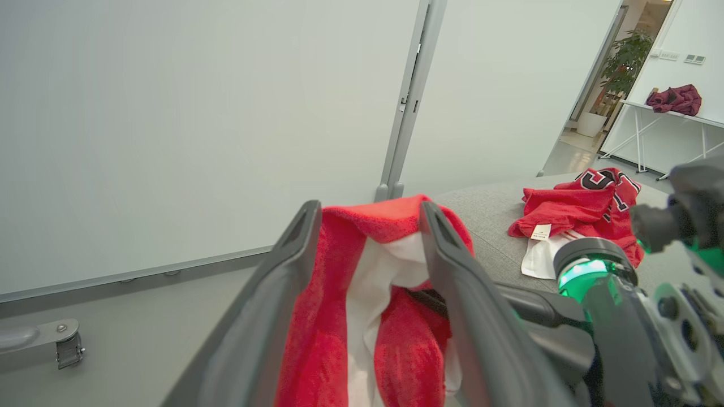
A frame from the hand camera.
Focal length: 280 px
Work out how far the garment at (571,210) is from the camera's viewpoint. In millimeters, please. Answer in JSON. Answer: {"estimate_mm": 450}
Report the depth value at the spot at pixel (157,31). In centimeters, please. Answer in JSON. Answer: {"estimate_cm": 42.5}
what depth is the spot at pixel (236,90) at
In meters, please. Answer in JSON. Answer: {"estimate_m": 0.529}
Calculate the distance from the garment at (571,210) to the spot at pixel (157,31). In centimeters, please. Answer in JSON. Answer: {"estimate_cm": 73.0}
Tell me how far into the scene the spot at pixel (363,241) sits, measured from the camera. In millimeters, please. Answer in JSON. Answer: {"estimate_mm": 113}
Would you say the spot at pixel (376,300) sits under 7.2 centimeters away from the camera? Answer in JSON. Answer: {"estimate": false}
